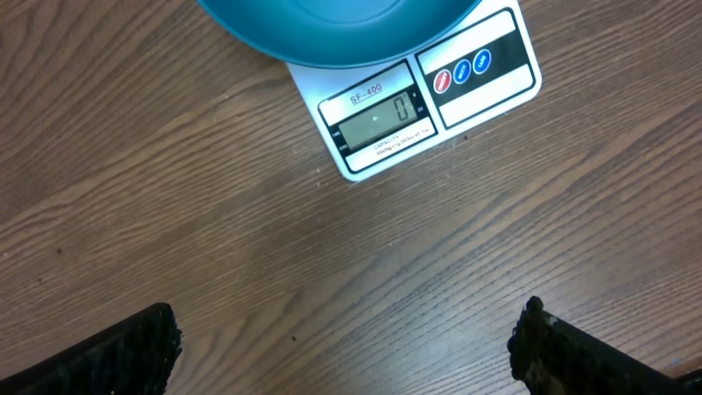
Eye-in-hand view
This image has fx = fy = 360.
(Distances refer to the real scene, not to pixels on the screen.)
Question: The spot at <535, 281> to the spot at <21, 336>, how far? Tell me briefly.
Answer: Straight line: 0.439 m.

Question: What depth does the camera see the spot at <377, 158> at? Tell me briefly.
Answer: Looks like 0.255 m.

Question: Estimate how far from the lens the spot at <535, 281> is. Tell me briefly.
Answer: 0.282 m or so.

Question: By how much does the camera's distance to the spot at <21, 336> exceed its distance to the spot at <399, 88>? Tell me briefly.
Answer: Something like 0.067 m.

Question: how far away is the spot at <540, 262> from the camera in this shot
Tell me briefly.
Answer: Close to 0.279 m.

